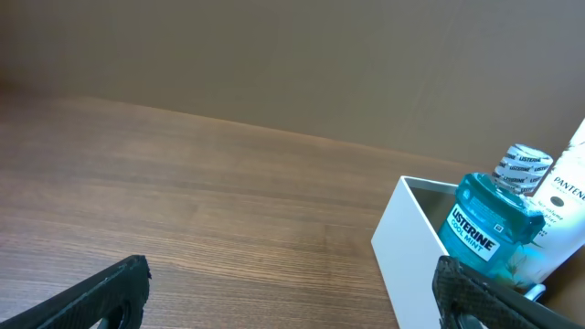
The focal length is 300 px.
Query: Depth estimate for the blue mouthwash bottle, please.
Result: ~258 millimeters.
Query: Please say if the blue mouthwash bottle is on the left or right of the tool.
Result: Right.
